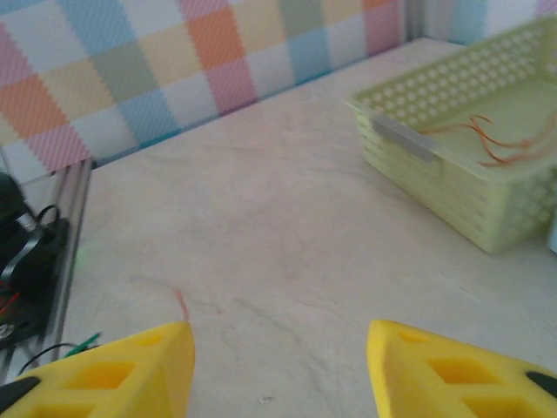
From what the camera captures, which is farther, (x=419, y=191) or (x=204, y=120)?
(x=204, y=120)

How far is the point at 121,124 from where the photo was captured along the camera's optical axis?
2.124 ft

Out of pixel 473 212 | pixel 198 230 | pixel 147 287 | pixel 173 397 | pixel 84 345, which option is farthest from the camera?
pixel 198 230

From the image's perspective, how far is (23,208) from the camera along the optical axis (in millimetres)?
362

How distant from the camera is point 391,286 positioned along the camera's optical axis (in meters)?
0.28

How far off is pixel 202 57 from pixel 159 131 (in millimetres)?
165

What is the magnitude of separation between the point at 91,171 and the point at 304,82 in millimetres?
457

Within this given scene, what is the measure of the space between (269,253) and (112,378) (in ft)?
0.88

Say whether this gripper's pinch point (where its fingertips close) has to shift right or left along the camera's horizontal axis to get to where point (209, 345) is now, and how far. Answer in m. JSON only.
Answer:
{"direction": "left", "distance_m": 0.054}

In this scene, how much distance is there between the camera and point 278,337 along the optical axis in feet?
0.87

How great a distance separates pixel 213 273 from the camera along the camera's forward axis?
1.106 ft

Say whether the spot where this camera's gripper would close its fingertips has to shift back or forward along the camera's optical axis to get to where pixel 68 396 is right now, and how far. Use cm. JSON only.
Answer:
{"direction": "back", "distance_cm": 3.4}

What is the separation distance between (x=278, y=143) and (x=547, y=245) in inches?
13.49

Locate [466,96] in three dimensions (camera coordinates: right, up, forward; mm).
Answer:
(241, 142, 424)

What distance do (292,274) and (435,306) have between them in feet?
0.39

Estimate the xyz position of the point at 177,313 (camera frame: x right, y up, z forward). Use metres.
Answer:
(-0.088, -0.094, 0.308)

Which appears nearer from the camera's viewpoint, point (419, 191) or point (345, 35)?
point (419, 191)

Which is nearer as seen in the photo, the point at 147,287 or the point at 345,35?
the point at 147,287

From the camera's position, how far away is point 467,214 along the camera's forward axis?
271mm

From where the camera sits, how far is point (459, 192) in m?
0.27

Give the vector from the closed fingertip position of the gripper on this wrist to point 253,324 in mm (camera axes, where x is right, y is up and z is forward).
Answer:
(-18, -59, 187)

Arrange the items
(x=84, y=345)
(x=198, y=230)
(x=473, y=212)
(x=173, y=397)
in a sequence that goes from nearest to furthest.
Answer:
(x=173, y=397), (x=473, y=212), (x=84, y=345), (x=198, y=230)

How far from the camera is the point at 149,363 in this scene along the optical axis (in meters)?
0.07

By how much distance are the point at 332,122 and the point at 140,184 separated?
307mm

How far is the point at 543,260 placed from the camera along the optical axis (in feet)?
0.84

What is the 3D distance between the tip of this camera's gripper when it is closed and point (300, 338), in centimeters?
18.0

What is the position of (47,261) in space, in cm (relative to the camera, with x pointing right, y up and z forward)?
(-26.4, -6.0, 39.4)
